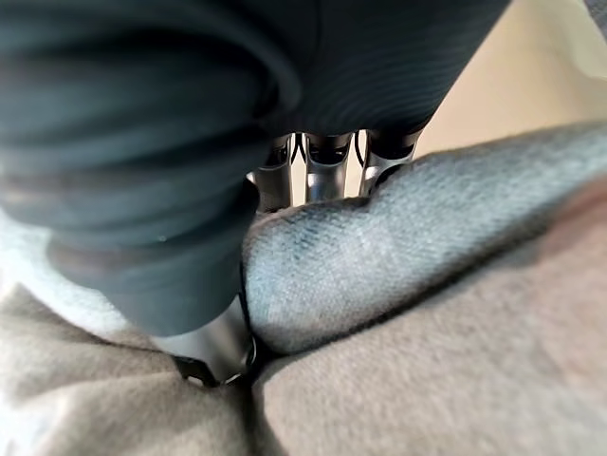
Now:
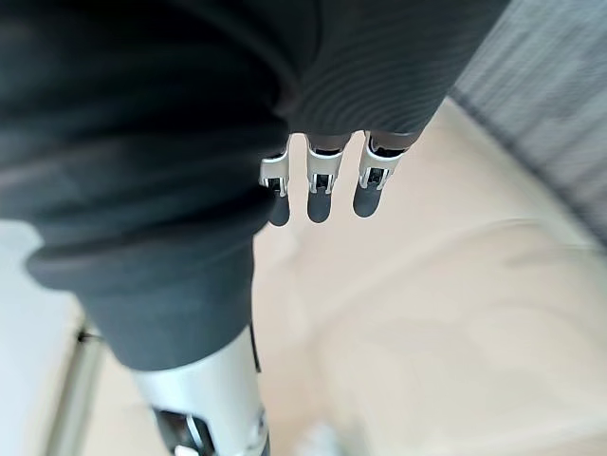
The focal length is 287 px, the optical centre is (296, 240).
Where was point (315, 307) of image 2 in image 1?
hidden
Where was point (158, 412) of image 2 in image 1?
on the gripper
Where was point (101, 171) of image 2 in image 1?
on the gripper
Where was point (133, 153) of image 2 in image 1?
on the gripper
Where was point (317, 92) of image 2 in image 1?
on the gripper
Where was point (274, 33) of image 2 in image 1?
on the gripper
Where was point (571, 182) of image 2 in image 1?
out of view
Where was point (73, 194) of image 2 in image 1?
on the gripper
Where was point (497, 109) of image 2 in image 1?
out of view
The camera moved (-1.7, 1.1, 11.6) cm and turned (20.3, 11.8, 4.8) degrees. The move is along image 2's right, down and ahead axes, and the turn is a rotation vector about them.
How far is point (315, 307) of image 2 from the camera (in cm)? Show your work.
In image 1: hidden, so can't triangulate
Estimated depth ≈ 45.1 cm
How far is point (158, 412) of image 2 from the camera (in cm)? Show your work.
In image 1: it moves with the camera, so can't triangulate
Estimated depth ≈ 6.6 cm
